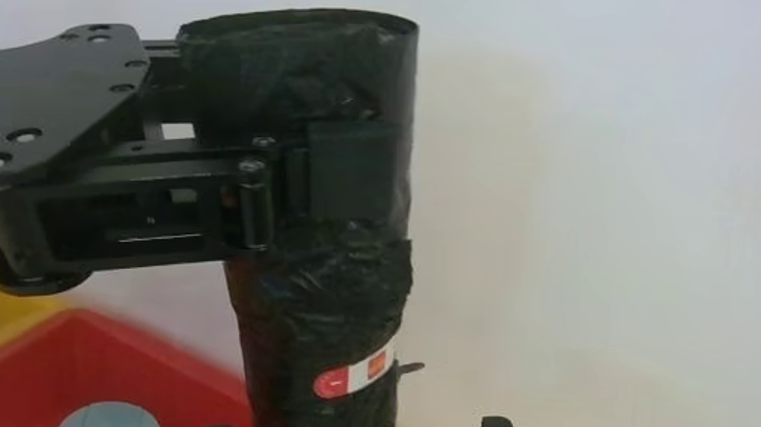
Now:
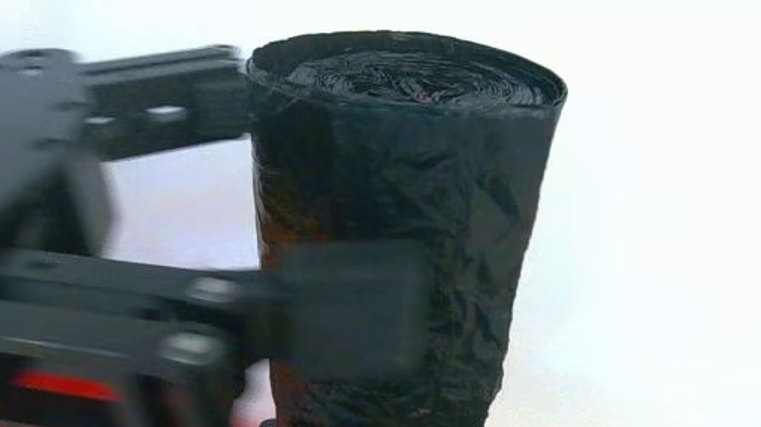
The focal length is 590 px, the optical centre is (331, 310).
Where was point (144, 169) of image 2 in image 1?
hidden
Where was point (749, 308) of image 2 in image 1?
[712, 274]
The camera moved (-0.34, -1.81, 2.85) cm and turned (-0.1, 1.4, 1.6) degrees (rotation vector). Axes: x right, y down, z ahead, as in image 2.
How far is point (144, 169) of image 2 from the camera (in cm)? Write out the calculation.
Match in image 1: hidden, so can't triangulate
Depth by eye: about 28.9 cm
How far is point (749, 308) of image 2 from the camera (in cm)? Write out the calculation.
Match in image 1: (712, 274)
Lens distortion: small
Corrected for the turn = (712, 274) rotated by (0.1, -1.4, -1.6) degrees = (691, 263)
Disparity in x = 691 - 749 = -58 px
Pixels from centre = 691 - 331 = 360 px
Depth = (focal length * move right - pixels from centre * move ahead) / disparity = (590 * (-0.34) - 360 * 2.85) / (-58) = (-200.6 - 1026) / (-58) = -1226.6 / (-58) = 21.1 cm
